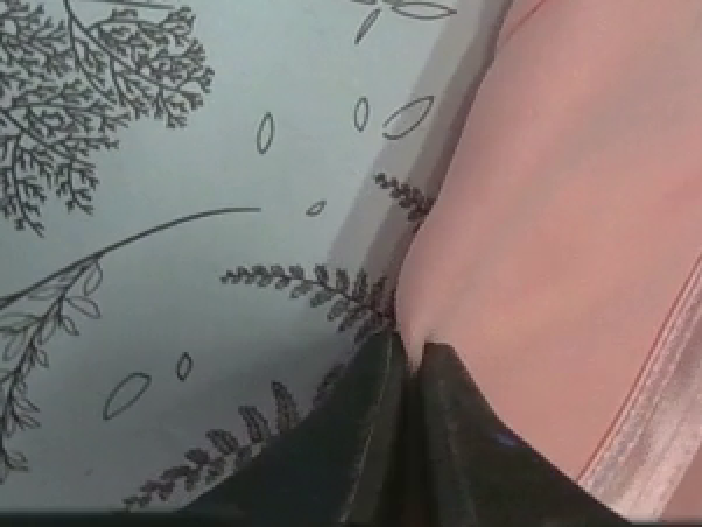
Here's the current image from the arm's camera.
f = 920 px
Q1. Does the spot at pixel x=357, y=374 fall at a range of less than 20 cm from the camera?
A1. yes

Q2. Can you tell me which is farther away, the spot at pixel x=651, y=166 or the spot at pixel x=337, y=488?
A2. the spot at pixel x=651, y=166

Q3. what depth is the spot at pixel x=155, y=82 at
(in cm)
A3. 12.4 cm

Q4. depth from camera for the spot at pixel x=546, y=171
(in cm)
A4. 14.9 cm

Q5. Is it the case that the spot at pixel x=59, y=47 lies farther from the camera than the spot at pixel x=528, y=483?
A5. yes

